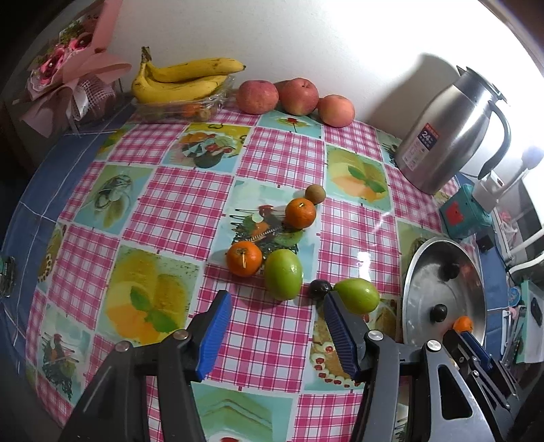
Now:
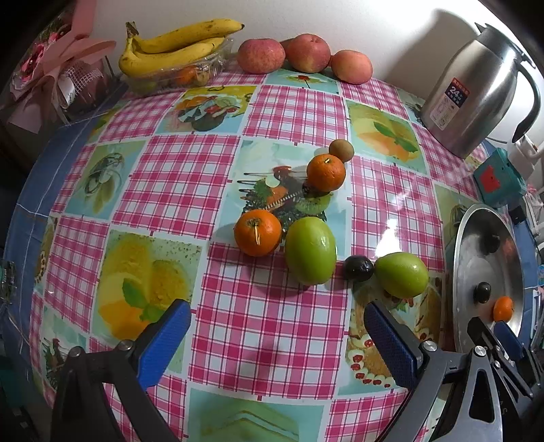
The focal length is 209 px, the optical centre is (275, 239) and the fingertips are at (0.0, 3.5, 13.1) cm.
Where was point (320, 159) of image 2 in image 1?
[295, 203]
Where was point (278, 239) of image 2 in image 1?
[259, 264]
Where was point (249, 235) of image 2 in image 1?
[238, 260]
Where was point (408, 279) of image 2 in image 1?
[359, 298]
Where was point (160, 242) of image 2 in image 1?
[165, 260]
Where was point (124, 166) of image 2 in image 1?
[133, 189]
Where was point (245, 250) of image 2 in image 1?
[233, 271]
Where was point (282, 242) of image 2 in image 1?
[262, 266]
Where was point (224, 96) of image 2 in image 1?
[222, 135]
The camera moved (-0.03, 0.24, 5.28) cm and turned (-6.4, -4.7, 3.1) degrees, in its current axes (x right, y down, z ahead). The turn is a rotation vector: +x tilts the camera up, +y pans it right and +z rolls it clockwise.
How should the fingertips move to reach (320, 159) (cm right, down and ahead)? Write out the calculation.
In image 1: (295, 203)
Lens distortion: too large to triangulate
Depth ≈ 17.3 cm
Right of the camera ≈ 3.9 cm
Down from the camera ≈ -7.1 cm
From the fingertips = (right, down, depth) - fingertips = (3.9, -7.1, 17.3) - (0.0, 3.5, 13.1) = (3.9, -10.6, 4.2) cm
Between the fingers? no
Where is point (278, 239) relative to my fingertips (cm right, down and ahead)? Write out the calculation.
In image 1: (259, 264)
Lens distortion: small
Corrected for the turn = (259, 264) rotated by (6.4, 4.7, -3.1) degrees = (277, 241)
Disparity in y = 241 - 239 = 2 px, too small to triangulate
Depth ≈ 15.6 cm
Right of the camera = (x - centre x) · depth / focal length = (278 - 275) · 15.6 / 209 = 0.2 cm
Down from the camera = (y - centre y) · depth / focal length = (239 - 239) · 15.6 / 209 = 0.0 cm
From the fingertips = (right, down, depth) - fingertips = (0.2, 0.0, 15.6) - (0.0, 3.5, 13.1) = (0.2, -3.5, 2.5) cm
Between the fingers? no
